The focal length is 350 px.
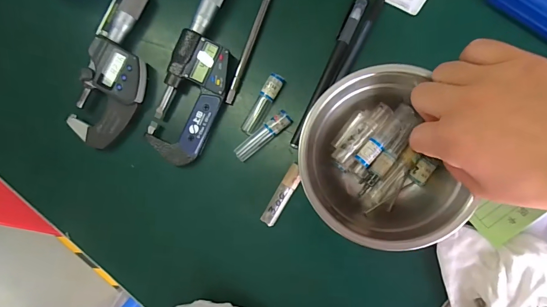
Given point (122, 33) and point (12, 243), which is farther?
point (12, 243)

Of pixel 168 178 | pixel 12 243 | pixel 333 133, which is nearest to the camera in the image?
pixel 333 133

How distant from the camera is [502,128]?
185mm

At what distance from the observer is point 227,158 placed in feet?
1.038

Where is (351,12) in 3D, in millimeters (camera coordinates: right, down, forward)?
(67, -120, 298)

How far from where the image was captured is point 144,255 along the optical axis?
31.6cm

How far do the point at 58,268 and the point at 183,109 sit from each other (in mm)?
1274

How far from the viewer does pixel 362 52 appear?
303 millimetres

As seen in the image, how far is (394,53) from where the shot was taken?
0.304 m

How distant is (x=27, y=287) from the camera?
4.009ft

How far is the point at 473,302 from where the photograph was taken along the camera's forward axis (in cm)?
27.4

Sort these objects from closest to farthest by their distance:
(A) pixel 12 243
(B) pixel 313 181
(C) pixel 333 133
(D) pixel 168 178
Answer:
(B) pixel 313 181, (C) pixel 333 133, (D) pixel 168 178, (A) pixel 12 243

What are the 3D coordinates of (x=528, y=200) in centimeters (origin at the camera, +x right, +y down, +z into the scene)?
(13.9, 2.6, 19.0)

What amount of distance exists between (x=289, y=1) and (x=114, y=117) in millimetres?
188

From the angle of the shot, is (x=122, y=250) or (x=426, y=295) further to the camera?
(x=122, y=250)

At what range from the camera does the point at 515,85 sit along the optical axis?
0.188 m

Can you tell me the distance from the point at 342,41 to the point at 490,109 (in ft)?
0.470

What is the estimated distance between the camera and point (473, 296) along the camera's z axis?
27.4 cm

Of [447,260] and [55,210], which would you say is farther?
[55,210]

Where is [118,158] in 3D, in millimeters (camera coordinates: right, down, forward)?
(-143, 5, 322)

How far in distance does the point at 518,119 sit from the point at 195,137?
0.758 ft

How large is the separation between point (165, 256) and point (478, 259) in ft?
0.850
